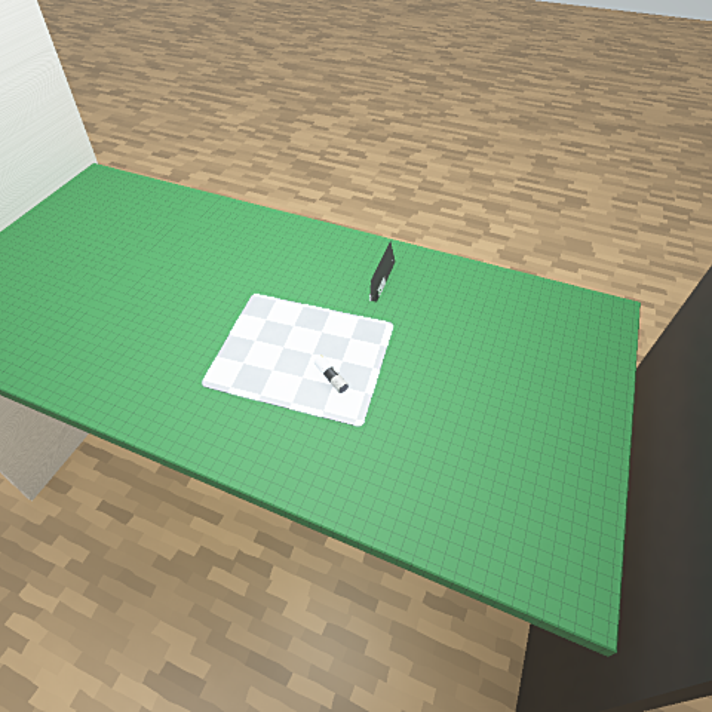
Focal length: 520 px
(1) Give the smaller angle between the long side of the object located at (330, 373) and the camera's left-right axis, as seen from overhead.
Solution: 54 degrees
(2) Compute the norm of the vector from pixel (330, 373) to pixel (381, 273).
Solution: 9.8 inches
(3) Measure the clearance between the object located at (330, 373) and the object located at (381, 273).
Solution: 6.5 inches
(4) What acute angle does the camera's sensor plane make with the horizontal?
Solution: 40 degrees
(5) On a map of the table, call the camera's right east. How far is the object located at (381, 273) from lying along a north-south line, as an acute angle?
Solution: 17 degrees
